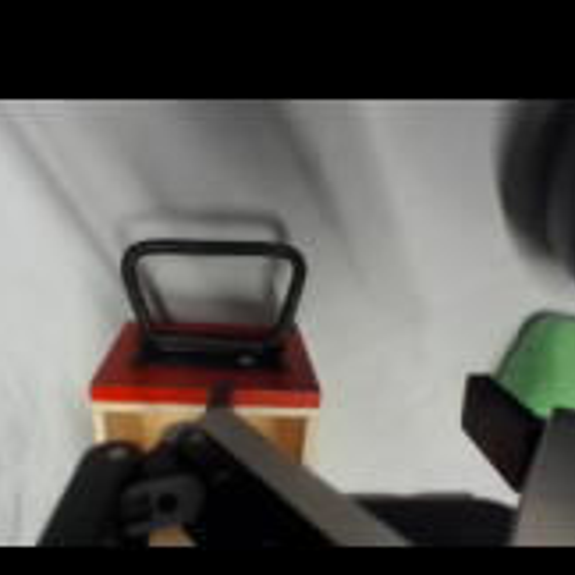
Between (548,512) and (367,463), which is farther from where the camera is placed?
(367,463)

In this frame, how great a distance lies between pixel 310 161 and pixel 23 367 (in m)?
0.239

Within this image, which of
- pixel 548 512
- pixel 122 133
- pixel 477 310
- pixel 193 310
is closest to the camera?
pixel 548 512

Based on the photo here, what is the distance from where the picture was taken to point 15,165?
242 mm

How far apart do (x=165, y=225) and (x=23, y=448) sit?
0.709ft

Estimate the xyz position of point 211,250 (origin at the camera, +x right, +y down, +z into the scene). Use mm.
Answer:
(-42, -20, 238)

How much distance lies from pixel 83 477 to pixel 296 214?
209mm

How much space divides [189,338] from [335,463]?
0.622ft

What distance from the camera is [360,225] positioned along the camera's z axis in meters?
0.279

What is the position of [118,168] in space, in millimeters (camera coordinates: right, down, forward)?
(-97, -68, 249)

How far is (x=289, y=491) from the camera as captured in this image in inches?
3.10

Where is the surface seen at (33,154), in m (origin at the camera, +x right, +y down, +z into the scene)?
(-0.142, -0.074, 0.241)

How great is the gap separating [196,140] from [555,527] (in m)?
0.236

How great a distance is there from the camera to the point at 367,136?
0.259 meters

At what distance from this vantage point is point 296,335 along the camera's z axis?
28.5 cm

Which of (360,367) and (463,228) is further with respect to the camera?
(360,367)

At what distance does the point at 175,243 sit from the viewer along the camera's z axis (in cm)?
23.4

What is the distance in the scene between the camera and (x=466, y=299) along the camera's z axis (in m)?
0.308

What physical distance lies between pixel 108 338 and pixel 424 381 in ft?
0.772

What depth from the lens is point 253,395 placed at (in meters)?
0.217

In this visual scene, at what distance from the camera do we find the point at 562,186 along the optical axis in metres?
0.237

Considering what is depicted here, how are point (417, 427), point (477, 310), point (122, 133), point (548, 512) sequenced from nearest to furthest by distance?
1. point (548, 512)
2. point (122, 133)
3. point (477, 310)
4. point (417, 427)

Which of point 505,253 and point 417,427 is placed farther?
point 417,427
